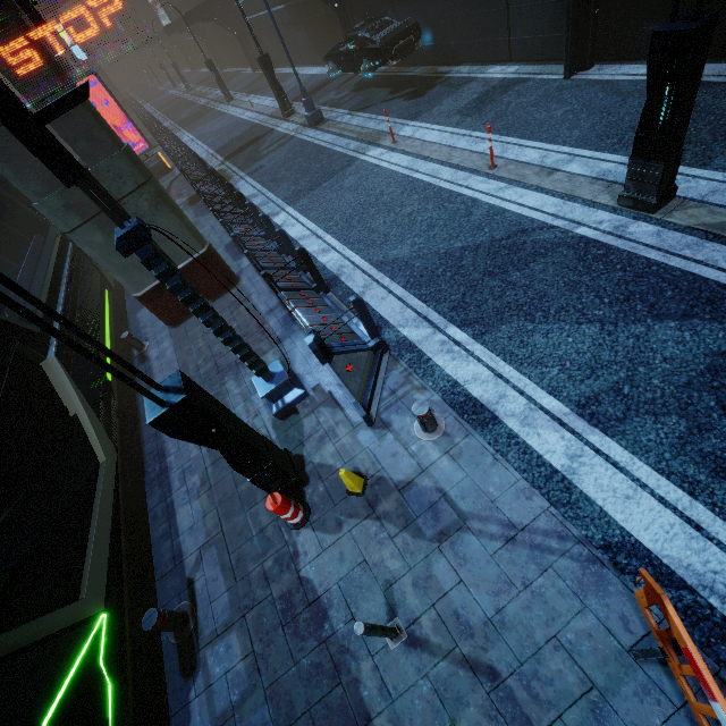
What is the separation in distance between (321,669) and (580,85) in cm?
1342

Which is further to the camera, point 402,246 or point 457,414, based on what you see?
point 402,246

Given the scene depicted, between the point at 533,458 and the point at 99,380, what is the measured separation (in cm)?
875

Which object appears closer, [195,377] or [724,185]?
[724,185]

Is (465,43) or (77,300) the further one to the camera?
(465,43)

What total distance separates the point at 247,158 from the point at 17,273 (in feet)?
34.9

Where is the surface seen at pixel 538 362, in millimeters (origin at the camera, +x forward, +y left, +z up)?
(5230, -2525, 8)

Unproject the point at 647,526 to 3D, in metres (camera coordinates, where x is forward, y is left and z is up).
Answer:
(3.71, -2.90, -1.67)

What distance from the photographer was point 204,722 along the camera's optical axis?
4094 millimetres

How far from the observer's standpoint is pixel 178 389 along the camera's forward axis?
374 cm

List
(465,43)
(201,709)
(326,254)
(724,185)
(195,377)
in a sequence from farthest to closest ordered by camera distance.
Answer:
(465,43), (326,254), (195,377), (724,185), (201,709)

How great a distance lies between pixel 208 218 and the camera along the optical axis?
13664 mm

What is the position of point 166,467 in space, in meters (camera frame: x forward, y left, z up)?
(6.69, 3.63, -1.93)

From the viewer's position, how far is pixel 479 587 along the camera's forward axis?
3916 mm

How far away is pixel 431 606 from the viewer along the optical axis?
397 centimetres

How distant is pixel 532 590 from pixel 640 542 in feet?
3.85

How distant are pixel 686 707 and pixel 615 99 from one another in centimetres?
1106

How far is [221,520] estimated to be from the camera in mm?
5590

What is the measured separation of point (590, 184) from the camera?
23.1ft

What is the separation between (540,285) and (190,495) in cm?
684

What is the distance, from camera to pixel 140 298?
28.9 feet

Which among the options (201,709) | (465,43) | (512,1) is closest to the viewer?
(201,709)

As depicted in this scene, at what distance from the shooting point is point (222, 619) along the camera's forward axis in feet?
15.4
